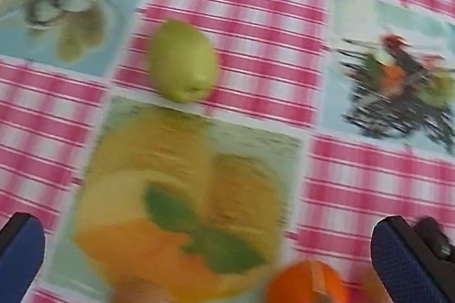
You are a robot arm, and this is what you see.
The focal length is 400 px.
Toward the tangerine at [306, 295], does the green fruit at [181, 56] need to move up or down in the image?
down
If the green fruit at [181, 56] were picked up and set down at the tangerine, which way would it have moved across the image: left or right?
right
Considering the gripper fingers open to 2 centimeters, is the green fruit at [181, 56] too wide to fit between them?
yes
